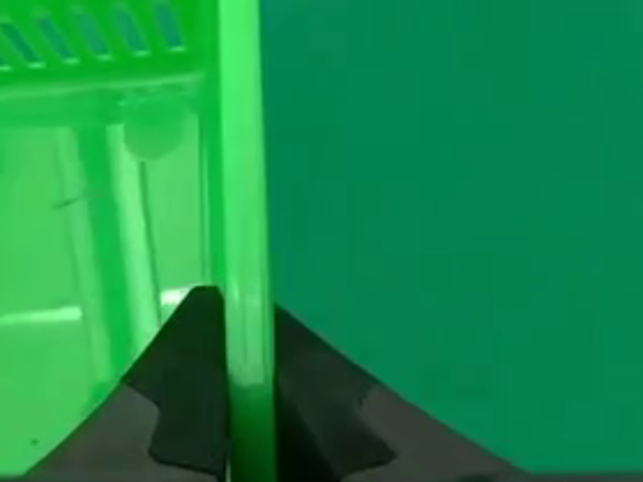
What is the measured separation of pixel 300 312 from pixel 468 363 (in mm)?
58

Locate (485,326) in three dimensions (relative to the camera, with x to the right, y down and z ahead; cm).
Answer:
(5.3, 2.9, 27.2)

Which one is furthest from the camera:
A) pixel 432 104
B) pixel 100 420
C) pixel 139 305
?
pixel 432 104

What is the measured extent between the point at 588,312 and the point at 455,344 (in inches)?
1.78

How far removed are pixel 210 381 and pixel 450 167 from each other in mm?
224

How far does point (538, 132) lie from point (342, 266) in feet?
0.287

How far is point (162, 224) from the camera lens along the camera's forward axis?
0.180m

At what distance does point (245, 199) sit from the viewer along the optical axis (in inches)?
3.69

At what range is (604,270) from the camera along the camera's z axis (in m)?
0.278

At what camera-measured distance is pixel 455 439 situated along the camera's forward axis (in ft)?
0.224

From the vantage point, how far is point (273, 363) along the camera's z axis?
83mm

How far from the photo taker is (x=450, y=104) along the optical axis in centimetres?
29.5

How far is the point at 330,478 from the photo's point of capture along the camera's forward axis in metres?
0.063

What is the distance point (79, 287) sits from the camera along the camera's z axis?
178 millimetres

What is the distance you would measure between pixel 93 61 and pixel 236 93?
96 mm

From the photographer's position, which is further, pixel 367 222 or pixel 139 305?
pixel 367 222

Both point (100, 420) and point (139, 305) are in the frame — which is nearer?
point (100, 420)

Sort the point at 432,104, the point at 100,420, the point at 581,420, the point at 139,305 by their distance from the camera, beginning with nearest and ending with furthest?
the point at 100,420 < the point at 139,305 < the point at 581,420 < the point at 432,104

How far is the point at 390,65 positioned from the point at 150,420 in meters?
0.253

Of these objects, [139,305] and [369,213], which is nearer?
[139,305]

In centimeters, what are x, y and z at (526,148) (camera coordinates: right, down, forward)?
(7.3, -3.4, 29.1)

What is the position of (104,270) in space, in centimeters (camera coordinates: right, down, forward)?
(-5.3, 0.8, 17.9)

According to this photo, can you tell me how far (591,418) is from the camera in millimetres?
264
